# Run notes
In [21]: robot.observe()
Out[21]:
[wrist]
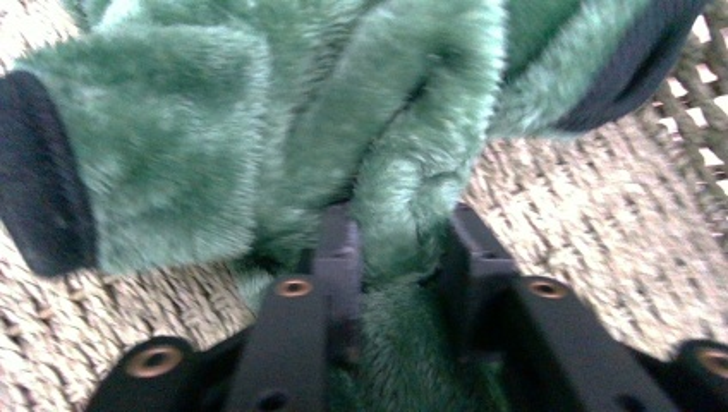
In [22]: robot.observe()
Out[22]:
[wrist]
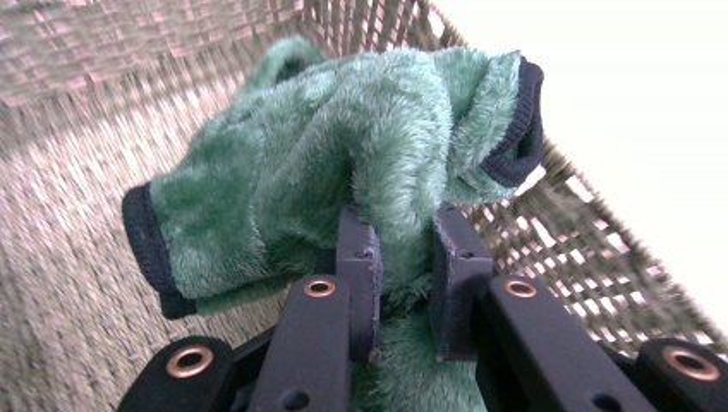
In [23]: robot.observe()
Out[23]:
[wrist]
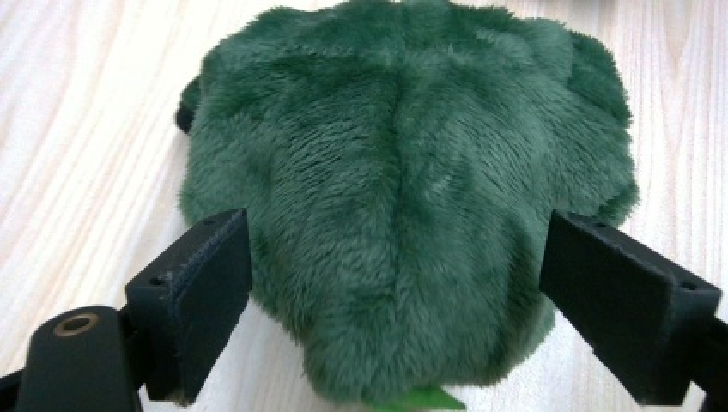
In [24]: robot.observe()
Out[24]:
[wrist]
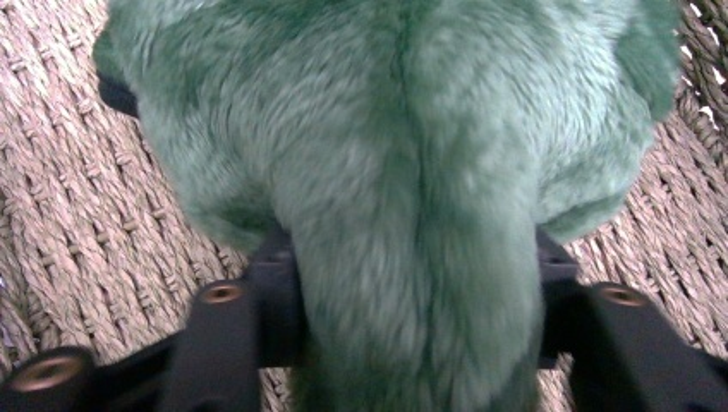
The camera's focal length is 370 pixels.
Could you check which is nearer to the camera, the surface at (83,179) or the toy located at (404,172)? the toy located at (404,172)
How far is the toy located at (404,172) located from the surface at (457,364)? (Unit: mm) about 36 mm
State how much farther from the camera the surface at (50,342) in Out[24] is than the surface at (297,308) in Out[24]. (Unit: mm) about 58 mm
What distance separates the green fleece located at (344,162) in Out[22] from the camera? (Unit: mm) about 97 mm
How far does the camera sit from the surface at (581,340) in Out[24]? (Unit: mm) about 67 mm
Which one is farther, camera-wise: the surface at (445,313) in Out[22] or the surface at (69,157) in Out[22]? the surface at (69,157) in Out[22]
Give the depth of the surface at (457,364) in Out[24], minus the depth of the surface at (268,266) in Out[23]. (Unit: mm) -35 mm
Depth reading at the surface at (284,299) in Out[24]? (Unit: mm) about 72 mm
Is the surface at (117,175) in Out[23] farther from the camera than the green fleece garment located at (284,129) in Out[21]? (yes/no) yes
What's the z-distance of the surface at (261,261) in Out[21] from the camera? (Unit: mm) about 107 mm
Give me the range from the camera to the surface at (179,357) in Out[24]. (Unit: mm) about 53 mm
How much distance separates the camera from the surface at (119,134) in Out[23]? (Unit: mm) about 172 mm
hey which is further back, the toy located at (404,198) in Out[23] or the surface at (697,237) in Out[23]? the surface at (697,237) in Out[23]
